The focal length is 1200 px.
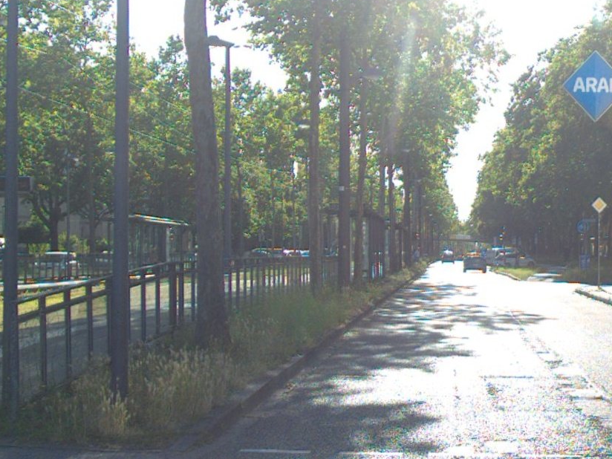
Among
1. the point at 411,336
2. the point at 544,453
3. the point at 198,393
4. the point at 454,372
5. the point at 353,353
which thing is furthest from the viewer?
the point at 411,336

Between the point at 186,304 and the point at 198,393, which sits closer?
the point at 198,393

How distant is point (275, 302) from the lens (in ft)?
64.1

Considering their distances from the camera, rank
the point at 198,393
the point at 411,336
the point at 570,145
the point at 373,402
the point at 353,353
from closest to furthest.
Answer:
the point at 198,393 → the point at 373,402 → the point at 353,353 → the point at 411,336 → the point at 570,145

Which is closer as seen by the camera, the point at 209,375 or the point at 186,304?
the point at 209,375

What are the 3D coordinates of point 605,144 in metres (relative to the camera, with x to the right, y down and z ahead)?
(17.41, -4.75, 68.48)

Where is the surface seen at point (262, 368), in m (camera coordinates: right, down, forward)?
(-0.46, 1.43, 13.20)

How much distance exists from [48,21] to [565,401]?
3370 cm

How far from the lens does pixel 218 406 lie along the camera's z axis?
420 inches

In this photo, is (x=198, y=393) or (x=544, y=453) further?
(x=198, y=393)

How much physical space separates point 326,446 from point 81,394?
6.64 ft

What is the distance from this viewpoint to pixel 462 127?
63865 millimetres

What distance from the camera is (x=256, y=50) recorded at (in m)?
39.0

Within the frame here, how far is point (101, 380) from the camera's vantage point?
35.9ft

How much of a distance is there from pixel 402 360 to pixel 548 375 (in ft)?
8.43

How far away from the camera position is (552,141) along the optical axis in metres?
76.6

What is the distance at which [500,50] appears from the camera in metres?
50.2

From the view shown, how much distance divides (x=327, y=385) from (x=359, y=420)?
2522mm

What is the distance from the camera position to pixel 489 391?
42.4ft

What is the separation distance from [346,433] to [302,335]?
7289mm

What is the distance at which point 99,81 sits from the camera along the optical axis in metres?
49.7

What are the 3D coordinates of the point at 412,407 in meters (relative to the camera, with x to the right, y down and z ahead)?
(1.03, 1.65, 11.66)

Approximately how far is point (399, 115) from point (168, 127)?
489 inches
